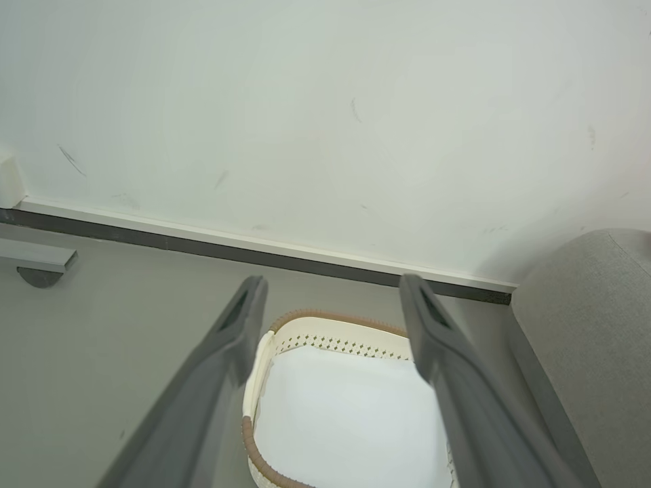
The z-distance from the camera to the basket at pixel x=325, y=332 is 51.2 centimeters.
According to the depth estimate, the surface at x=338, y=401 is 48.0 centimeters from the camera.
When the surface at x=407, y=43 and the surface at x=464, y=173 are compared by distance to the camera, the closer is the surface at x=407, y=43.
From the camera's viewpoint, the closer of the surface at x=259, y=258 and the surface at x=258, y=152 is the surface at x=258, y=152.
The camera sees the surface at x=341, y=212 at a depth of 68.5 centimeters.
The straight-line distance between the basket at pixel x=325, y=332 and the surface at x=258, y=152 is 33.8 centimeters.
